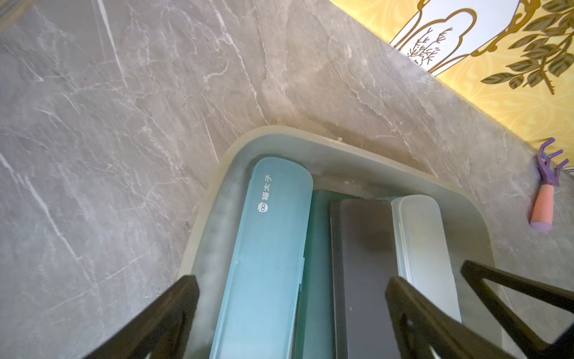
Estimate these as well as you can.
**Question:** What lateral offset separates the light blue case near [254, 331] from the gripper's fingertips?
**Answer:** Just about 32 millimeters to the left.

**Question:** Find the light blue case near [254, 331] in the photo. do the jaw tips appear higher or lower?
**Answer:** The jaw tips are higher in the photo.

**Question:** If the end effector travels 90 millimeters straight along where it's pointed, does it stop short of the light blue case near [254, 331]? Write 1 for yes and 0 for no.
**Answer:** 0

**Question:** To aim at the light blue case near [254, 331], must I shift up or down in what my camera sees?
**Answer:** Go down to aim at the light blue case near [254, 331].

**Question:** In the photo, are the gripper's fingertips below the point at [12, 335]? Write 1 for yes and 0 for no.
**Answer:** 0.

